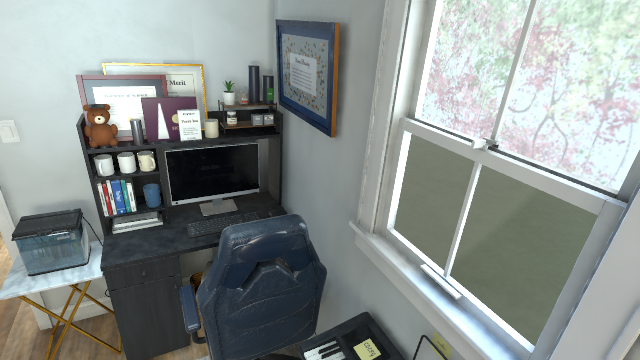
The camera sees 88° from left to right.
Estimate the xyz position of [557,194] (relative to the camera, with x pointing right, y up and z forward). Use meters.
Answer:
(0.520, -0.032, 0.728)

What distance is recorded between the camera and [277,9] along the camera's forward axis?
1.937 metres

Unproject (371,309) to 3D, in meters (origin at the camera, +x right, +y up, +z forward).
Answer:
(0.225, -0.565, 1.450)

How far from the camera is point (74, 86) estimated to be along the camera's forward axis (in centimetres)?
171.9

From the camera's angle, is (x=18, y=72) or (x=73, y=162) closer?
(x=18, y=72)

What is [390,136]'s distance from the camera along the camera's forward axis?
1178 mm

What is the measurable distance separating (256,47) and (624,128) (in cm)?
489.4

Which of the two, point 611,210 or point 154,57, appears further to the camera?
point 154,57

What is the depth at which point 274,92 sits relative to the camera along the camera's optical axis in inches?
85.59

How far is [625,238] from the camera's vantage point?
1.961 feet

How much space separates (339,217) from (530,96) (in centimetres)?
517.0

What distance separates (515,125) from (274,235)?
18.518ft

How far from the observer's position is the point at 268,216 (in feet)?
7.080

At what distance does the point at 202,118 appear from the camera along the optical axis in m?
2.029

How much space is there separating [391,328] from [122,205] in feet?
5.082

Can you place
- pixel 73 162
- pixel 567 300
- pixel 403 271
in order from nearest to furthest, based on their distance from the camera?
pixel 567 300 < pixel 403 271 < pixel 73 162

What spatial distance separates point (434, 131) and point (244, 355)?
1240mm

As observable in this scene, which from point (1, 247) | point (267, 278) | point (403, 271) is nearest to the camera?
point (403, 271)

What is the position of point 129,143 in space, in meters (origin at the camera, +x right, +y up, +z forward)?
(-1.010, 0.193, 1.763)

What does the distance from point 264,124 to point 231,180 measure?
16.90 inches

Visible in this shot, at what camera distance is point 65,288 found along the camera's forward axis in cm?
211.7

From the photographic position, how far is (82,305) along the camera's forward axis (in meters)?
2.201
